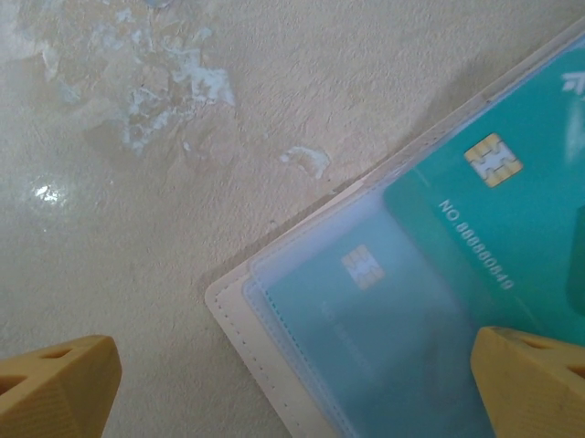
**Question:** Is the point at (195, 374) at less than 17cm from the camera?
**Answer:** yes

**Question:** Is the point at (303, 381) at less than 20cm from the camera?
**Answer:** yes

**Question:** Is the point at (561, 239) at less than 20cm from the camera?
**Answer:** yes

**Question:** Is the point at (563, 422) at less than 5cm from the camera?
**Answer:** no

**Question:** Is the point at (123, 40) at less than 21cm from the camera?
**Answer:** yes

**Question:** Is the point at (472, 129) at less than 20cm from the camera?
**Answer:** yes

